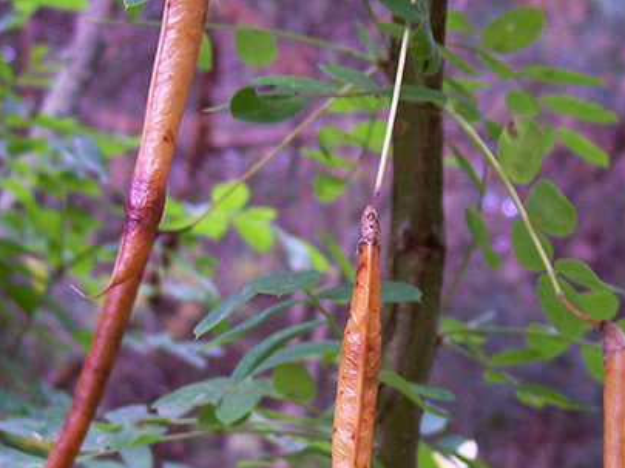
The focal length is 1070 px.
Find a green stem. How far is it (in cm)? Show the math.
Location: (519, 207)
Opposite edges: (451, 104), (591, 325)
Apparent size = √((591 - 451)² + (325 - 104)²) = 262 px
True size ≈ 3.2 cm
Distance = focal length · true size / apparent size = 1070 · 3.2 / 262 = 13.1 cm
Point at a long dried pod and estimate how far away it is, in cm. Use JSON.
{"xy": [145, 176], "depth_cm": 10.4}
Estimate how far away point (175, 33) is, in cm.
10.5
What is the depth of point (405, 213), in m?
0.14
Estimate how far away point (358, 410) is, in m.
0.10
